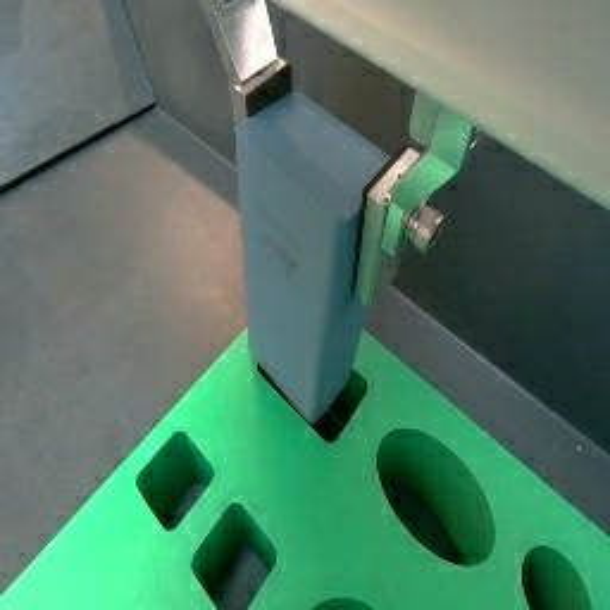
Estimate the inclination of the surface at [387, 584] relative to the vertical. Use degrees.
roughly 88°
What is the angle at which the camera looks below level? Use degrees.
roughly 49°
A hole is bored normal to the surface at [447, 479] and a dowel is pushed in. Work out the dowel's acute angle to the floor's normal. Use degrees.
roughly 88°
